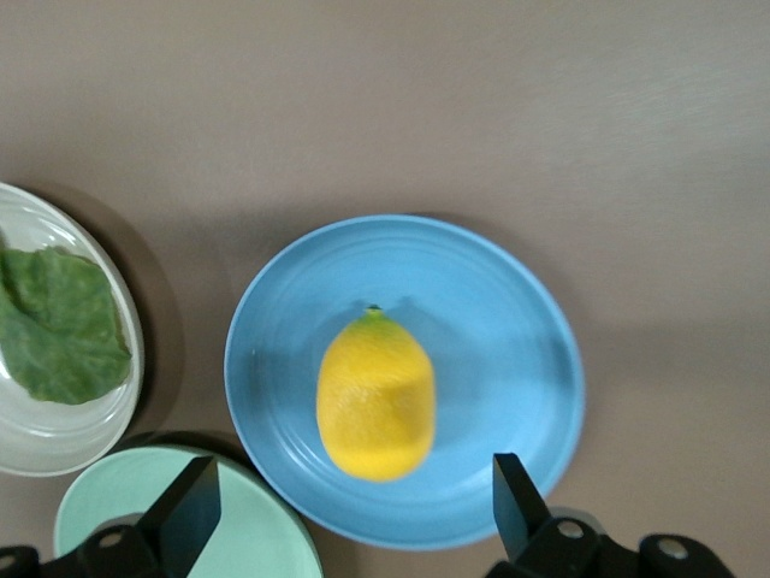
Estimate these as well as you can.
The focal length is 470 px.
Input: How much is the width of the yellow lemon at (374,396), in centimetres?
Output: 6.1 centimetres
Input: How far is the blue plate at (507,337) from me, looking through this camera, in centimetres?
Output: 25.9 centimetres
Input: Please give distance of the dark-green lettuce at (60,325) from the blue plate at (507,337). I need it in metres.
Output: 0.288 metres
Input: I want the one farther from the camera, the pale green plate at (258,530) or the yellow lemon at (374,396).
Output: The pale green plate
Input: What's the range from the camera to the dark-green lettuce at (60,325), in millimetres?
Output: 307 millimetres
